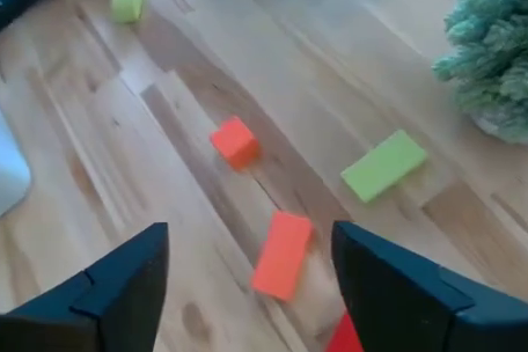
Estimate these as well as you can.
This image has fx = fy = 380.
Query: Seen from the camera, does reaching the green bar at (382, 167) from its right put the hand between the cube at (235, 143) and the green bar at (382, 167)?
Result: no
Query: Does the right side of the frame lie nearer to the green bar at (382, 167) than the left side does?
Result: yes
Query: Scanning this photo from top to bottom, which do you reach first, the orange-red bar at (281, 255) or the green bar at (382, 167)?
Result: the green bar
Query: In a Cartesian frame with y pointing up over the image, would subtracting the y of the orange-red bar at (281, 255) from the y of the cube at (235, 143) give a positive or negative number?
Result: positive
